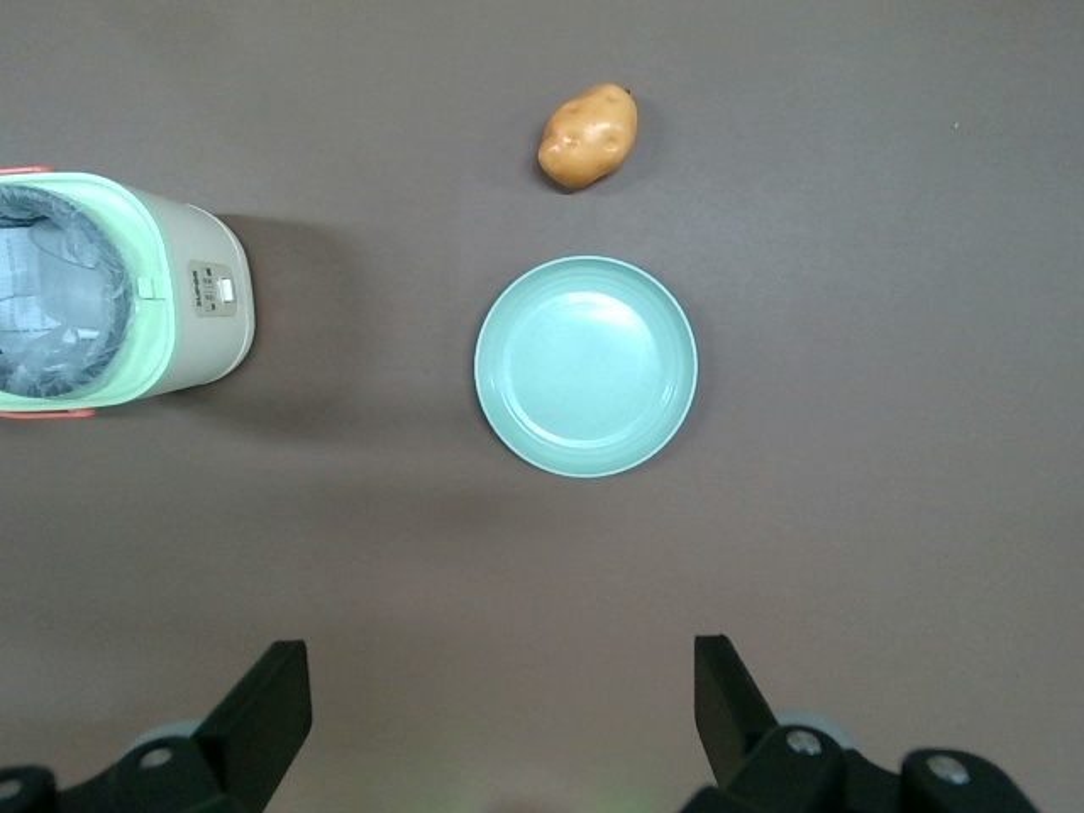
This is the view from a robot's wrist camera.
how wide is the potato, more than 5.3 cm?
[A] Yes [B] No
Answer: A
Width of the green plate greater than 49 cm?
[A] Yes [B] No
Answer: B
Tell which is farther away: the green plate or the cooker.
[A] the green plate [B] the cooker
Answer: A
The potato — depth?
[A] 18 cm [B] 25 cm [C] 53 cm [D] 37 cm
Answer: C
